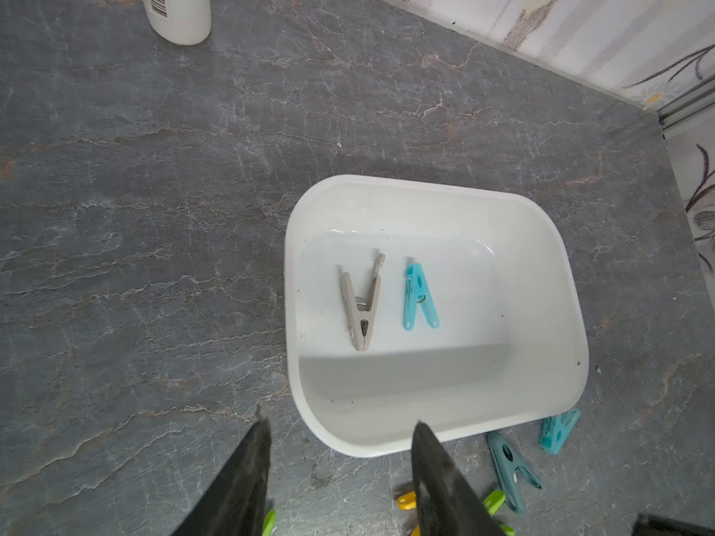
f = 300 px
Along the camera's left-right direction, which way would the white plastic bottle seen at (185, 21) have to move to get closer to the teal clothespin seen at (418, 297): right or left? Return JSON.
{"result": "right"}
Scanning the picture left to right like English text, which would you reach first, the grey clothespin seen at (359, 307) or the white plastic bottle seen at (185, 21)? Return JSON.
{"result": "the white plastic bottle"}
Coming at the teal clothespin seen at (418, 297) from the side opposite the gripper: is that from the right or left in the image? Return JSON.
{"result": "right"}
